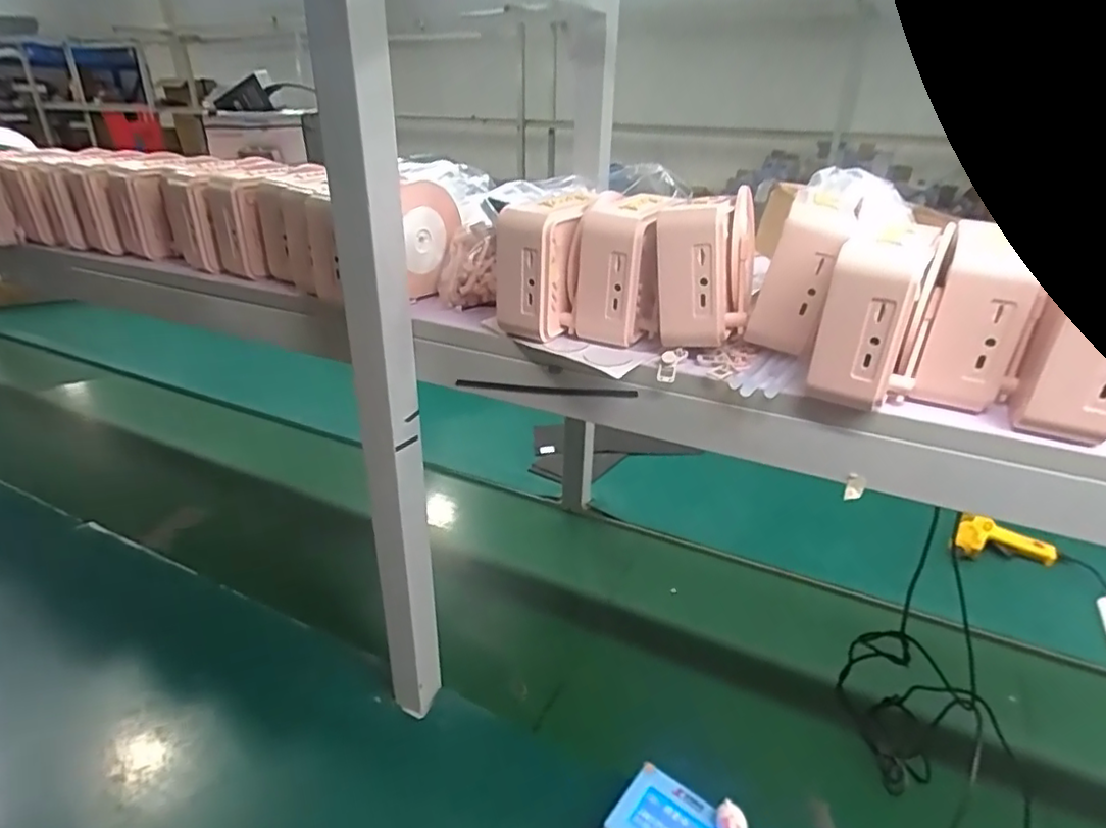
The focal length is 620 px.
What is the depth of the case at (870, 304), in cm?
38.7
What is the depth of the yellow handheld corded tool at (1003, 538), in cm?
95.0
